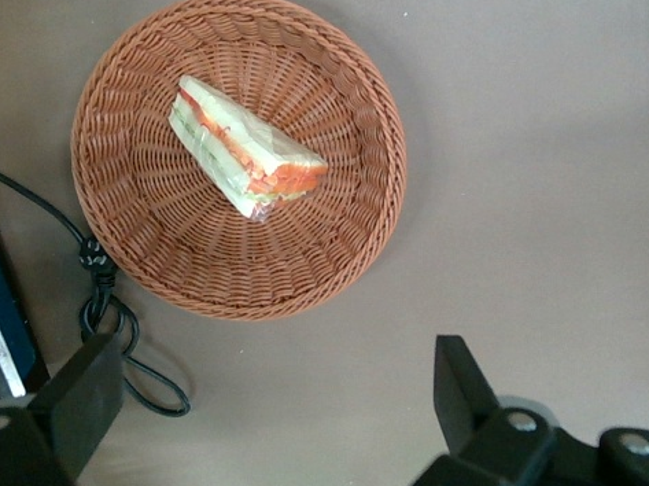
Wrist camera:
Q: If this photo were flipped horizontally, would the sandwich appear on the right or left side of the gripper?
A: Right.
Q: Suppose the picture were reflected as in a mirror. Where would the gripper sit relative to the sandwich, left or right?
A: Left.
